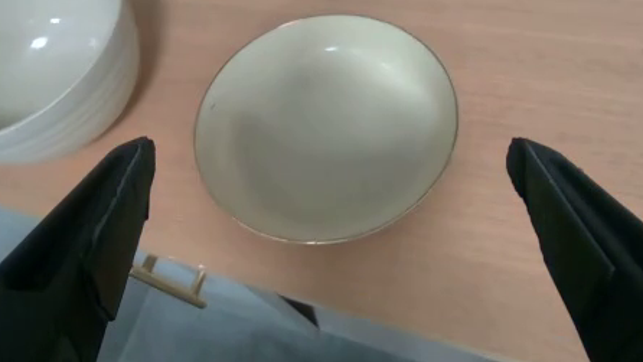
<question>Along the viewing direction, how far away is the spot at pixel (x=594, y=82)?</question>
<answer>Depth: 28.8cm.</answer>
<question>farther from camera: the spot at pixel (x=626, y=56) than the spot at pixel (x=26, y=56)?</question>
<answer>No</answer>
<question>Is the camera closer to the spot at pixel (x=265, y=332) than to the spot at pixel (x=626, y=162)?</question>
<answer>No</answer>
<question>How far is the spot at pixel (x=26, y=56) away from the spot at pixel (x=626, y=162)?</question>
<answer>~40.3cm</answer>
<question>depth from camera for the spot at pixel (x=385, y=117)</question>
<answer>Its depth is about 28.6cm.</answer>
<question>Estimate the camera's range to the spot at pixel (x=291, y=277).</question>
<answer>25.7cm, roughly.</answer>
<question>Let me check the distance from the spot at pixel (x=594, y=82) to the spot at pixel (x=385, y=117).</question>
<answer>12.8cm or so.</answer>
